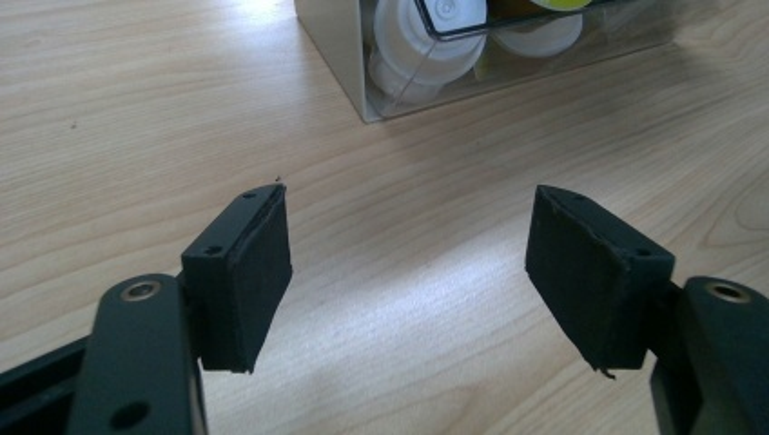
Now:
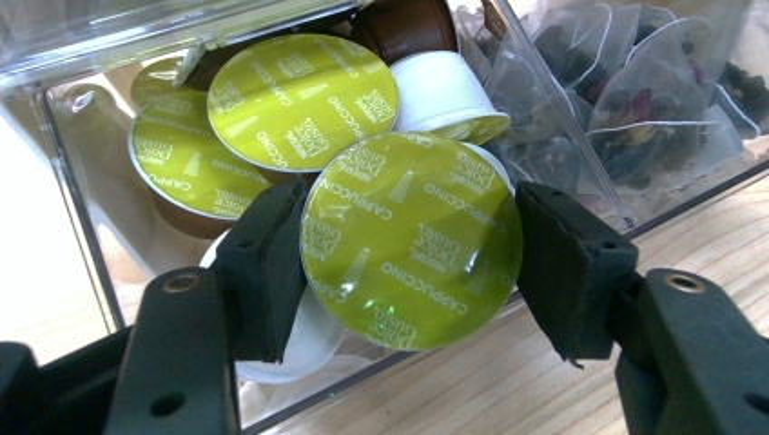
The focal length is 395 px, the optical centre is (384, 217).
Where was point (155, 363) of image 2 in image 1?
on the gripper
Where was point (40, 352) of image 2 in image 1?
[203, 97]
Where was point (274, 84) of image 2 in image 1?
out of view
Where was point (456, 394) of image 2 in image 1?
[523, 138]
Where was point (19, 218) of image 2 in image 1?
[149, 18]
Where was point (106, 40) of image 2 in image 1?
out of view
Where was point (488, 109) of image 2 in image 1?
out of view
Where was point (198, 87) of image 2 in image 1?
out of view
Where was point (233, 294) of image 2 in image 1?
on the gripper
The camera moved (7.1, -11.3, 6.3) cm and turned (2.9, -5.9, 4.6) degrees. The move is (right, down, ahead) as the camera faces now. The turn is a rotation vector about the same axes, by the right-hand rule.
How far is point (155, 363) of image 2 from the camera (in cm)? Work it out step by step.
Same point in image 1: it moves with the camera, so can't triangulate
Depth by eye ≈ 5.1 cm
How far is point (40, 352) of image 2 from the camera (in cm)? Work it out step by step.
Same point in image 1: (203, 97)
Lens distortion: small
With the camera's turn undone = (203, 97) rotated by (-2.9, 5.9, -4.6) degrees = (244, 135)
Parallax in y = 135 - 352 = -217 px
Pixels from centre = 135 - 217 = -82 px
Depth = (focal length * move down - pixels from centre * move ahead) / parallax = (395 * (-11.3) - (-82) * 6.3) / (-217) = (-4463.5 - (-516.6)) / (-217) = -3946.9 / (-217) = 18.2 cm
